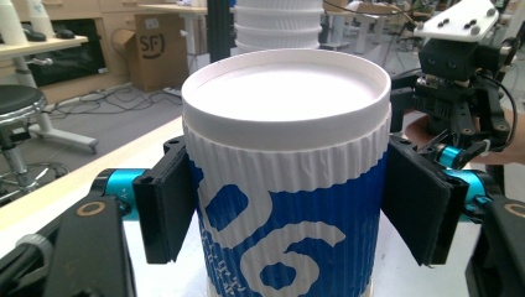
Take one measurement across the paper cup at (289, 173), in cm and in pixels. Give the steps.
True span ≈ 5.8 cm
Opposite edges: (193, 173), (383, 173)
Span in the image = 383 - 193 = 190 px
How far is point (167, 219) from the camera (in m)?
0.08
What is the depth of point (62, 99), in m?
2.27
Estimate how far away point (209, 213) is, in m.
0.08
